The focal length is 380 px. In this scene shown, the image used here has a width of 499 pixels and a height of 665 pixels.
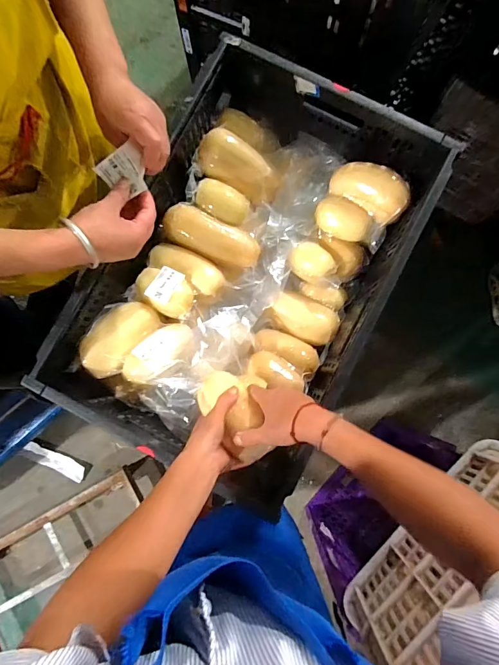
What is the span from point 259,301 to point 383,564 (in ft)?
1.630

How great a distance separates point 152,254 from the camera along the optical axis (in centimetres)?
63.8

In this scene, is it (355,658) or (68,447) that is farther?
(68,447)

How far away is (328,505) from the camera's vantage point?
1219 millimetres

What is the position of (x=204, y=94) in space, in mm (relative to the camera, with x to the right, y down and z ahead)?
(-68, -362, 574)

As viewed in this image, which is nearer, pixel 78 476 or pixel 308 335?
pixel 308 335

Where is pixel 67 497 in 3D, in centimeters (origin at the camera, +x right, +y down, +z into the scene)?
(-60.2, 54.5, 124.5)

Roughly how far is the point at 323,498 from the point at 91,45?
124.7cm

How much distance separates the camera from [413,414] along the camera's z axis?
4.141ft

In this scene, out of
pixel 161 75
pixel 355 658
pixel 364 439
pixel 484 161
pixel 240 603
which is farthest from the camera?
pixel 161 75

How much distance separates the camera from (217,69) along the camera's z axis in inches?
22.43

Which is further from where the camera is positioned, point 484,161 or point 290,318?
point 484,161

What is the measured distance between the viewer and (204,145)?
1.999 ft

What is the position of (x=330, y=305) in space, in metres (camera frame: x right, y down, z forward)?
(0.147, -0.048, 0.685)

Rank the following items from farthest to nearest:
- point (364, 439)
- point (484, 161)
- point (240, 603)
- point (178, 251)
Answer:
point (484, 161)
point (178, 251)
point (364, 439)
point (240, 603)

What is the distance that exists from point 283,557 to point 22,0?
2.281 ft

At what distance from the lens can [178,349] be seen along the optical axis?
1.968ft

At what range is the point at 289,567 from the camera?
533 mm

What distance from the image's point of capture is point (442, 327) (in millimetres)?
1367

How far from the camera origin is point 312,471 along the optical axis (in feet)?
4.077

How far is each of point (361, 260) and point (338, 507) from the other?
2.876ft

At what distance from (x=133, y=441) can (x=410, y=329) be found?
3.971ft

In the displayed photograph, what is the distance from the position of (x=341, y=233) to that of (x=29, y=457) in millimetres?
1181
